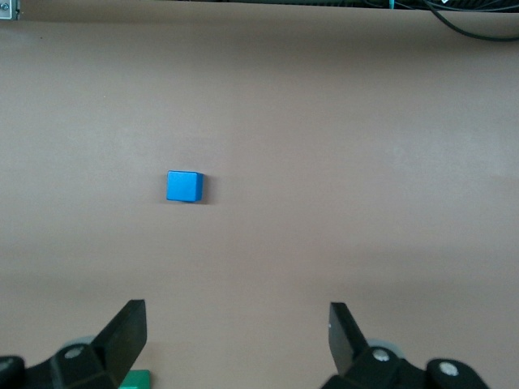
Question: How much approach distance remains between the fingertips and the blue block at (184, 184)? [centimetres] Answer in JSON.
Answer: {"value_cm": 36.1}

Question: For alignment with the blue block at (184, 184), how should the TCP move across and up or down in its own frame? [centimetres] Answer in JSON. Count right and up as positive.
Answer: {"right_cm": -11.3, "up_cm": 3.7}

